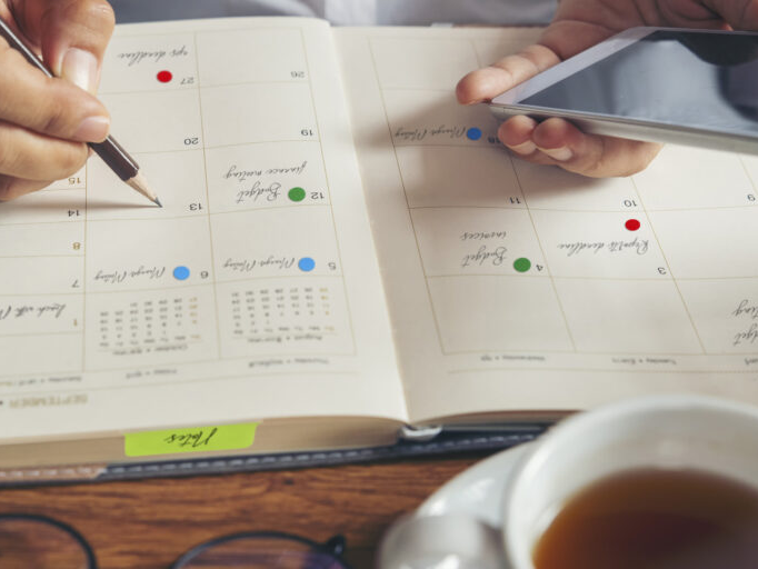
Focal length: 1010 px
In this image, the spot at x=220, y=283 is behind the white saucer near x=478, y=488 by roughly 55 mm.
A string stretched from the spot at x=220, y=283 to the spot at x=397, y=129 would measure 105 mm.
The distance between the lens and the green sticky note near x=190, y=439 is 318 mm.
